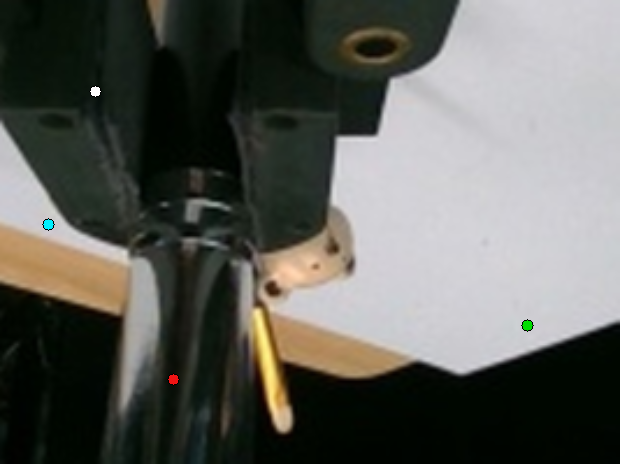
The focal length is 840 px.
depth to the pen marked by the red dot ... 8.4 centimeters
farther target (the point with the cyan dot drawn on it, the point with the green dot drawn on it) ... The point with the green dot drawn on it
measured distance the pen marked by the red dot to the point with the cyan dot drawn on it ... 33.4 centimeters
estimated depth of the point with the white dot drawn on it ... 7.4 centimeters
